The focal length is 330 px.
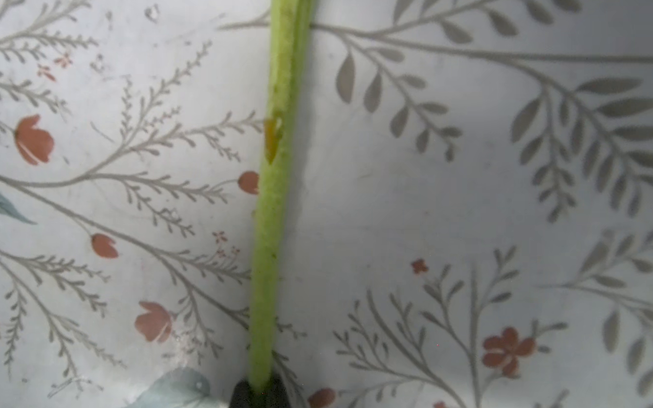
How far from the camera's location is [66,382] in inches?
3.34

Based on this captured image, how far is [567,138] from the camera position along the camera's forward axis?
0.090m

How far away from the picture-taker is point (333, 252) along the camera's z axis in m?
0.088

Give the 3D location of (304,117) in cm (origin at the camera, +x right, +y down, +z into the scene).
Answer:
(-0.6, -2.0, 8.1)

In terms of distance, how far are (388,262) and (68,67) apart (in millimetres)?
94

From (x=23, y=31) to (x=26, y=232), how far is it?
0.161ft

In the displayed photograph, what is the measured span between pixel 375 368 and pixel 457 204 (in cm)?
4.7

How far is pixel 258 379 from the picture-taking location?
0.090 m

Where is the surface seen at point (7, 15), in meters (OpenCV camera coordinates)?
(-0.078, -0.044, 0.068)

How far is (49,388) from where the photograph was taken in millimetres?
85

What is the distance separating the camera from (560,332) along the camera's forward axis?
99mm

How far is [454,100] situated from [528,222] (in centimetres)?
3.4

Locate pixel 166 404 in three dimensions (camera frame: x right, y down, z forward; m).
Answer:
(-0.048, 0.057, 0.090)

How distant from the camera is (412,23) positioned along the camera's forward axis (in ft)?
0.266

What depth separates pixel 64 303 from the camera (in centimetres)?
8.1

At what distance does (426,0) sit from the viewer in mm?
81

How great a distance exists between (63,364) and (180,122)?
7.7 centimetres

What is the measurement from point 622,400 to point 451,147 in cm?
8.1
